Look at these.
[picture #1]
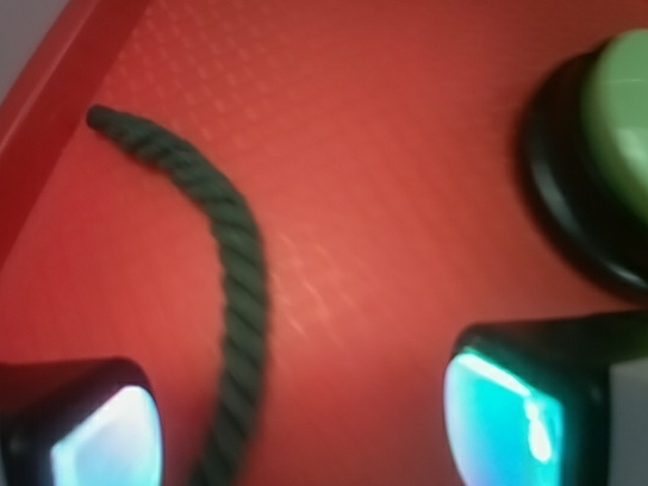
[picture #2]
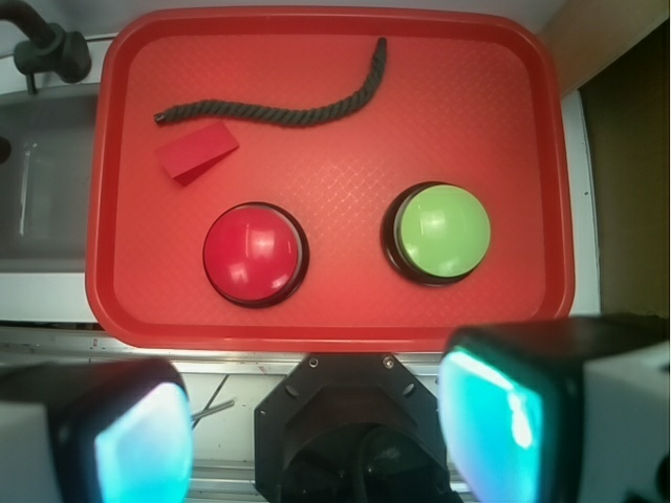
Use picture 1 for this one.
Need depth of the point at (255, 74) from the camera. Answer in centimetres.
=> Roughly 13.4 cm
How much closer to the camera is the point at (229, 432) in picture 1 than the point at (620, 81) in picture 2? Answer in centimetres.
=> 17.3 cm
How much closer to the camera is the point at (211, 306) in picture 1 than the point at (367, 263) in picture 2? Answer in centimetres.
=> 18.4 cm
